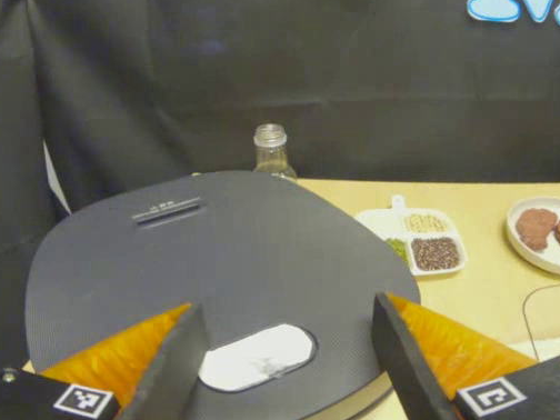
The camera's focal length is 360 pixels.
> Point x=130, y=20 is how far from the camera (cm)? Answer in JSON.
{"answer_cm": 59.2}
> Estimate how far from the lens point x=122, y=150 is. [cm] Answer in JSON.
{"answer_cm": 74.1}
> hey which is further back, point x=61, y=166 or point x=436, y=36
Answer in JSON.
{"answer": "point x=61, y=166"}
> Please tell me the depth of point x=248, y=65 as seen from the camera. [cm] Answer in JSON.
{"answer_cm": 66.1}
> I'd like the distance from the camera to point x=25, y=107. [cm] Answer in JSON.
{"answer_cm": 57.9}
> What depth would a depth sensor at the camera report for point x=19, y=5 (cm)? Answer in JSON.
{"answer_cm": 49.4}
